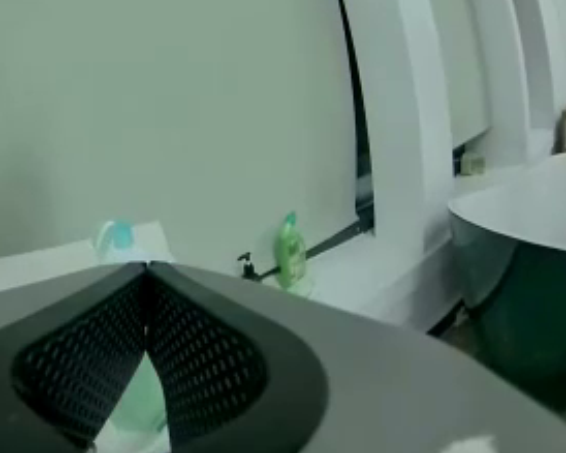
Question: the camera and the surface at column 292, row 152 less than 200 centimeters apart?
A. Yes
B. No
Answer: A

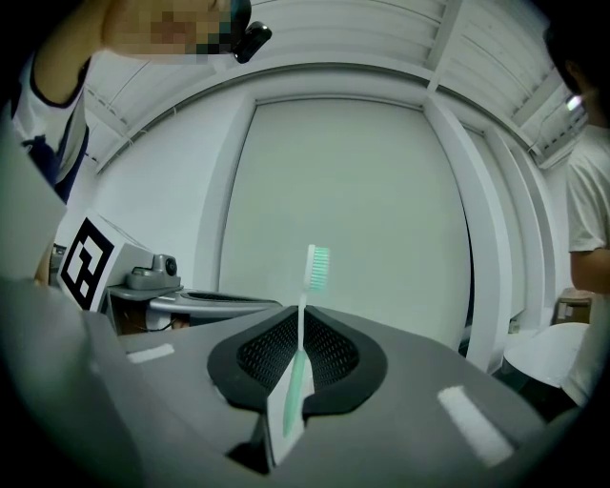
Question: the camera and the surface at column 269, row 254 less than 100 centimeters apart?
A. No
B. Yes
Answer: B

